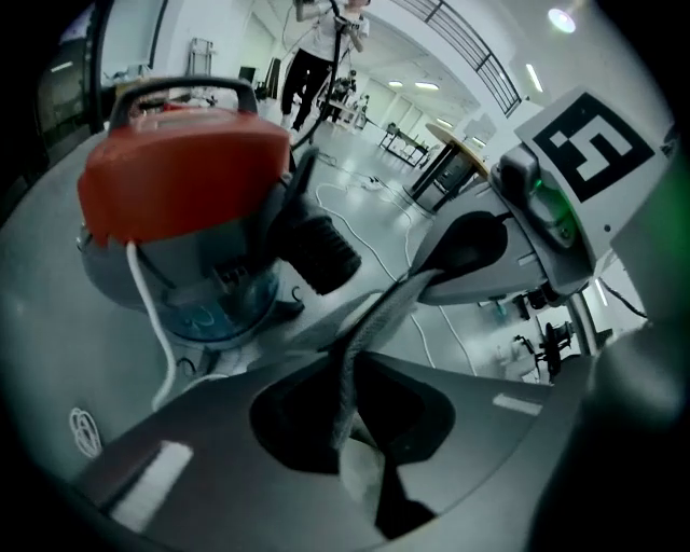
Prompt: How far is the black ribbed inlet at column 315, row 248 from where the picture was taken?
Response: 119 millimeters

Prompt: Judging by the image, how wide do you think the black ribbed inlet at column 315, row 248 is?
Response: 58 millimeters

